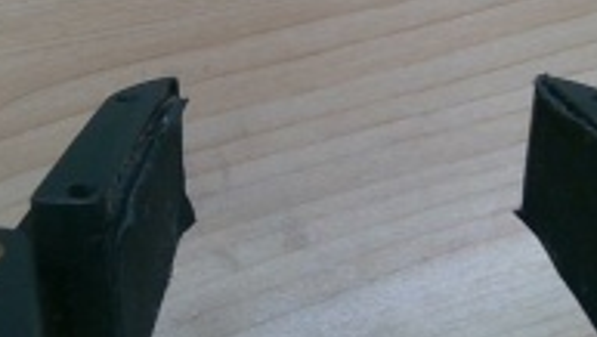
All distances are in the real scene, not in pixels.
Distance from the point at <357, 140> to the point at <459, 329>? Round it.
Answer: About 5 cm
Is the point at <459, 32> located more distant from the camera compared to the point at <530, 310>? Write 1 for yes and 0 for no.
Answer: 1
Need depth of the point at <286, 174> from the camera. Round it.
Answer: About 17 cm
Report the point-to-point distance between the point at <332, 143> and the point at <530, 310>. Round it.
Answer: About 6 cm
